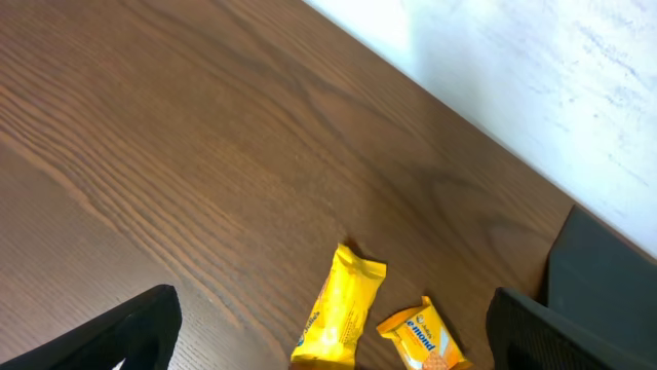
- side shift to align with the yellow packet at 324,349 (mm; positive means right): -5
- gripper-frame vertical shift to the yellow packet at 324,349 (mm; positive means down): 202
